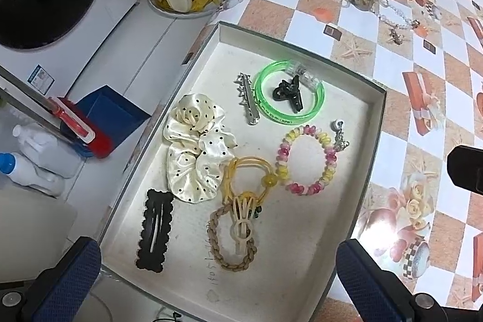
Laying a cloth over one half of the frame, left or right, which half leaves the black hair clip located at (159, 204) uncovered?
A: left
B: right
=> B: right
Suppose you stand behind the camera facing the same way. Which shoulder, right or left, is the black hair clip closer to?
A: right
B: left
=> B: left
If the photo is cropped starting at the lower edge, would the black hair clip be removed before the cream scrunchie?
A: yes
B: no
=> A: yes
